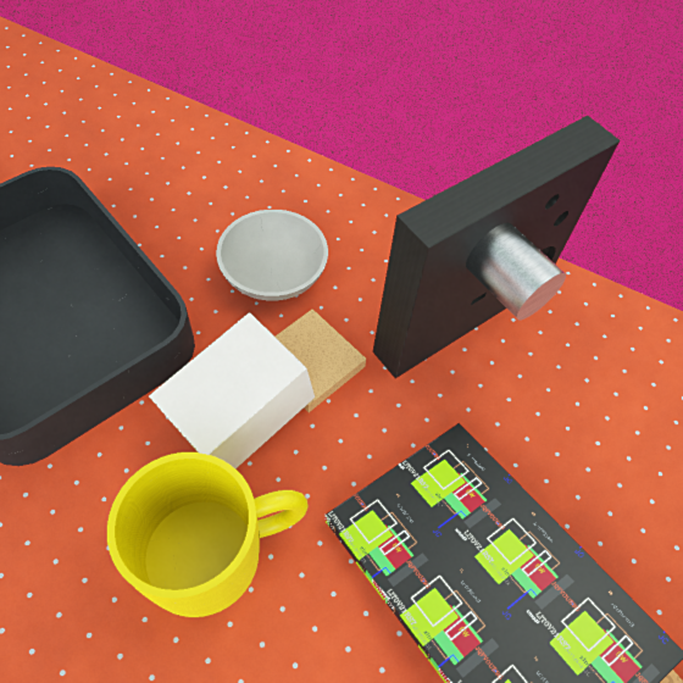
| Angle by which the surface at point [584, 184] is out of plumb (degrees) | 0 |
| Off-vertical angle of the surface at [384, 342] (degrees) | 0 |
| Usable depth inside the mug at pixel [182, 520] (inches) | 2.5 |
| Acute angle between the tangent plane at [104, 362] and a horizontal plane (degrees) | 0 |
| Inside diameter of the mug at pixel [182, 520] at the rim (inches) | 2.6 |
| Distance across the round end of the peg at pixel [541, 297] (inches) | 1.4 |
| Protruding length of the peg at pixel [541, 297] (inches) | 1.7 |
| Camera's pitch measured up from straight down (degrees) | 32 |
